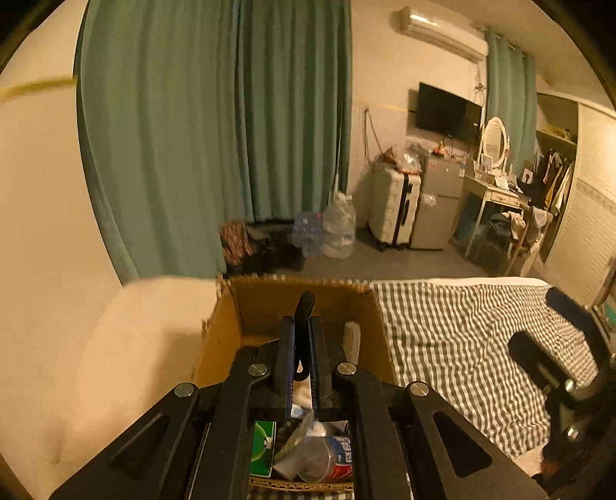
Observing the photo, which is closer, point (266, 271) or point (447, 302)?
point (447, 302)

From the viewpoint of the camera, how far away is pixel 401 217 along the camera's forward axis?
1601mm

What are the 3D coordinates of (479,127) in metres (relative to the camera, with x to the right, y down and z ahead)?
(1.636, -1.228, 1.388)

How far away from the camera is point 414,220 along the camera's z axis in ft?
5.379

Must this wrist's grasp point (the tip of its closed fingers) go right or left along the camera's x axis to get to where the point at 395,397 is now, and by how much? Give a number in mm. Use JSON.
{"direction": "right", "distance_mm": 32}

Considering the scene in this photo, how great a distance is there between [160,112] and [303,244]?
1.218m

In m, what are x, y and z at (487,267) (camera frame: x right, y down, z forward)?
(1.631, 0.032, 1.569)

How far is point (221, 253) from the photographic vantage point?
1335mm

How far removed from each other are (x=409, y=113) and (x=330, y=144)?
0.734 m

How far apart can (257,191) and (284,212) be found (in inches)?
12.10

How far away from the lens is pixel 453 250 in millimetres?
1790

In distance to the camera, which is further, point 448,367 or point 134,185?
point 134,185

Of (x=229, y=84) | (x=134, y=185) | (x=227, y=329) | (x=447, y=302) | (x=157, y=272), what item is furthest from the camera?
(x=229, y=84)

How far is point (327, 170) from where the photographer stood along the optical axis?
1.844 meters

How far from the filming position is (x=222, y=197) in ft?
5.062

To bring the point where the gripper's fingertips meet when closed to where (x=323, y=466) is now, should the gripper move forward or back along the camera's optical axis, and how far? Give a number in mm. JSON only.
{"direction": "forward", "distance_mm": 44}

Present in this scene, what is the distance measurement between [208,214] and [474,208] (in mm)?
2057

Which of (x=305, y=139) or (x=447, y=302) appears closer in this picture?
(x=447, y=302)

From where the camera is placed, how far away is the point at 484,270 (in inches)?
60.20

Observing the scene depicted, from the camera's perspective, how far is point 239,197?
1.837 metres

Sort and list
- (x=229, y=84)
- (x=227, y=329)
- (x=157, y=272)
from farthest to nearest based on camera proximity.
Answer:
(x=229, y=84), (x=157, y=272), (x=227, y=329)

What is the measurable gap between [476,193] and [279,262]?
1.711 meters

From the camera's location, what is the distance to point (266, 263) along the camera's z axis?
148.2 centimetres

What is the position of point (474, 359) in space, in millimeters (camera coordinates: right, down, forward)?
(369, 199, 363)

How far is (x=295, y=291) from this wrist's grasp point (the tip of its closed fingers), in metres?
0.212

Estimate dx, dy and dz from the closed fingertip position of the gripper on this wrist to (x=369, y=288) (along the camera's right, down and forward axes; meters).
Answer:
(0.104, 0.001, 0.203)

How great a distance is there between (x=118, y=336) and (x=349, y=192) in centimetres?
189.0
